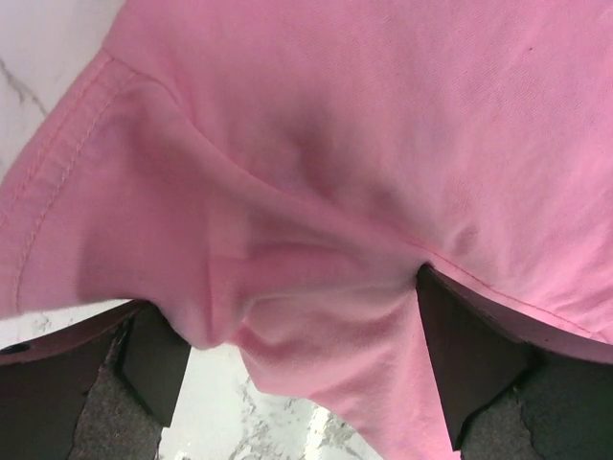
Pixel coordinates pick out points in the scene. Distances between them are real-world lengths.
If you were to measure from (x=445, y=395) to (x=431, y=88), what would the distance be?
4.00 inches

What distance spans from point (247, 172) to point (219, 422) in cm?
12.2

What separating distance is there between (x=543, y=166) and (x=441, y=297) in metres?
0.069

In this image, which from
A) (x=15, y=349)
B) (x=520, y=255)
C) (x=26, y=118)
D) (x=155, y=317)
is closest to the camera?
(x=15, y=349)

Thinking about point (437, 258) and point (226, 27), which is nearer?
point (226, 27)

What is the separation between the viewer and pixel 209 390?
17.1cm

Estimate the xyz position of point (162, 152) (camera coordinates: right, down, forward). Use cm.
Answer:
(-5.1, -2.7, 12.8)

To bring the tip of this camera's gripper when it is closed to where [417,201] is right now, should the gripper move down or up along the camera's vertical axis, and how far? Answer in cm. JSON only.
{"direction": "up", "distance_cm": 3.0}

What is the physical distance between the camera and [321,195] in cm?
13.8

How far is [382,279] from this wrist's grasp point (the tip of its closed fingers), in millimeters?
29

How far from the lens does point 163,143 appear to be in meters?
0.127

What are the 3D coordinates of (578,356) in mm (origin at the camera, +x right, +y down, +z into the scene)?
(48, 22, 66)

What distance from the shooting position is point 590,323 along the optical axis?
170 millimetres

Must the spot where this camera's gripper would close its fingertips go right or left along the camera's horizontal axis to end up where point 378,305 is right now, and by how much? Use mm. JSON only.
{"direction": "right", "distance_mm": 28}

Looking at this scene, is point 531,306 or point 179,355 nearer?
point 179,355

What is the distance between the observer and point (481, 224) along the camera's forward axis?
0.146 m

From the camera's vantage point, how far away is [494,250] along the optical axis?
15.1 centimetres

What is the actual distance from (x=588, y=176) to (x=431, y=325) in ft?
0.288

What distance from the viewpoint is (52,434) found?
6.7cm

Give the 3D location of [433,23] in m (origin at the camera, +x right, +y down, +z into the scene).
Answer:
(0.040, -0.068, 0.122)

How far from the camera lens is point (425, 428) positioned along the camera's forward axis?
0.180m

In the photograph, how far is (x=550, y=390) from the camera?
0.217 feet

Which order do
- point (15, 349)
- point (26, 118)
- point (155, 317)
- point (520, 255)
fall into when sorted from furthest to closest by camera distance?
point (520, 255)
point (26, 118)
point (155, 317)
point (15, 349)

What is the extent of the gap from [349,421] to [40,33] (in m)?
0.195

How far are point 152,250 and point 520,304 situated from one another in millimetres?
153

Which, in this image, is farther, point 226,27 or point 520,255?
point 520,255

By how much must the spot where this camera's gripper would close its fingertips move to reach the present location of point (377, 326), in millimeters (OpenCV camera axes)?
(29, 20, 4)
